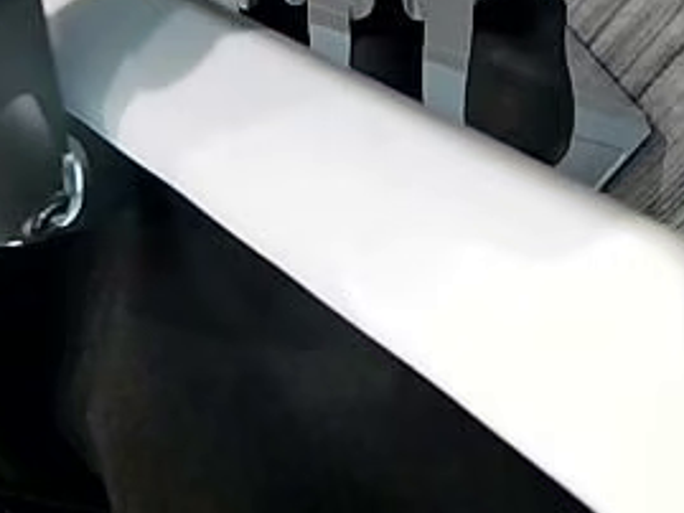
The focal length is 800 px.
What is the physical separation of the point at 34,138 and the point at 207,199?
1.9 centimetres

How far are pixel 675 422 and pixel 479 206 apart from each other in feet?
0.085

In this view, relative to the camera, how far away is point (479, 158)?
8.3cm

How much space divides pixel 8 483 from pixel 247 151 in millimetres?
80

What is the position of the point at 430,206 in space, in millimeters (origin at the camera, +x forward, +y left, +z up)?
(81, -9, 5)

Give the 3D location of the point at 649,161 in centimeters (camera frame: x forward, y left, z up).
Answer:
(85.0, -32.5, 10.2)

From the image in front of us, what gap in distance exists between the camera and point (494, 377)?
0.075 meters

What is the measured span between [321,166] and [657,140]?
851mm

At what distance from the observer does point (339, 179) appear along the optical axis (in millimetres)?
84

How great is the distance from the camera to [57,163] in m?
0.089

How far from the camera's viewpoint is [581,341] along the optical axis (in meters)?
0.073

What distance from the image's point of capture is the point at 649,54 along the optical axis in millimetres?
874

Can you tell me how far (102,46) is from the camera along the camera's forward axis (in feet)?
0.318

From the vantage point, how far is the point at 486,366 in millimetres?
76

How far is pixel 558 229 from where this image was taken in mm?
78

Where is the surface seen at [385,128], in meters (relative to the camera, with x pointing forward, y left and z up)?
(0.086, -0.005, 0.014)

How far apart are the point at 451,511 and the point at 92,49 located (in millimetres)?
69
